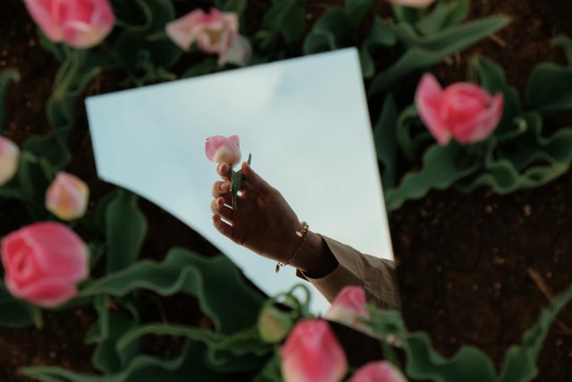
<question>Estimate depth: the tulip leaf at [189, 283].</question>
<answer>0.898 m</answer>
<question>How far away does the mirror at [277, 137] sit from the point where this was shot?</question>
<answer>0.974 m</answer>
